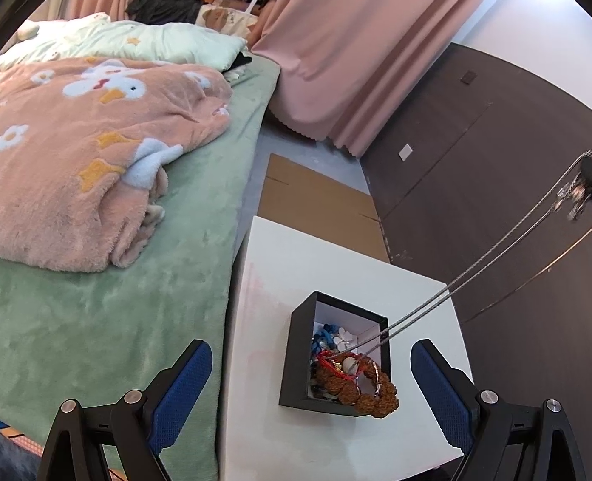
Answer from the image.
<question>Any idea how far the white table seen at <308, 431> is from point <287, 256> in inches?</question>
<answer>About 8.8 inches.</answer>
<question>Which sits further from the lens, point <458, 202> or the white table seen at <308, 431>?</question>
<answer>Point <458, 202>.</answer>
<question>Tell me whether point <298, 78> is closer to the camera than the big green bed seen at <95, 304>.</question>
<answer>No.</answer>
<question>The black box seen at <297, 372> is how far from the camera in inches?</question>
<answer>About 8.6 inches.</answer>
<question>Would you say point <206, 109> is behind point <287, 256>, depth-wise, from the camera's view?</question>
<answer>Yes.</answer>
